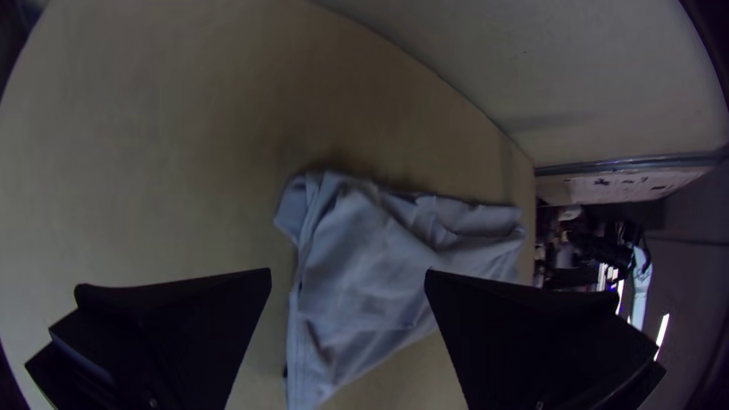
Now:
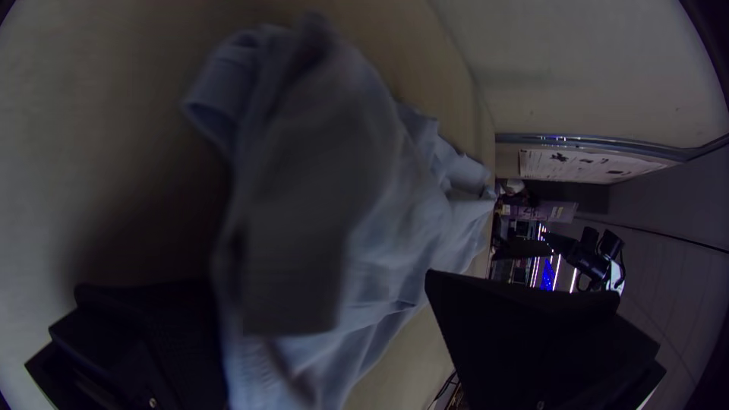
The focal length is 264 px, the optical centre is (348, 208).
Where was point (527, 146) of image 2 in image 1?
[569, 176]
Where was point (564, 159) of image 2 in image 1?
[607, 183]
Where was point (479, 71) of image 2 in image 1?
[502, 120]
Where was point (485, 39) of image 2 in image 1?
[498, 93]
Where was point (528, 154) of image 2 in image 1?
[572, 182]
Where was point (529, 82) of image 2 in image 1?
[551, 121]
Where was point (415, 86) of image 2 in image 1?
[425, 162]
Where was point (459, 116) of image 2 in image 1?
[479, 170]
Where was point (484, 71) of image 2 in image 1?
[507, 119]
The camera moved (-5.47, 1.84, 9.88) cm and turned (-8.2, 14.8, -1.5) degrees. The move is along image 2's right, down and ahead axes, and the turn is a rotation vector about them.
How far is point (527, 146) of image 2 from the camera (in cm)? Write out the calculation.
In image 1: (569, 176)
Lens distortion: too large to triangulate
Estimated depth: about 92.3 cm
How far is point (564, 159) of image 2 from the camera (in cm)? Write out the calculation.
In image 1: (607, 183)
Lens distortion: too large to triangulate
Estimated depth: about 98.3 cm
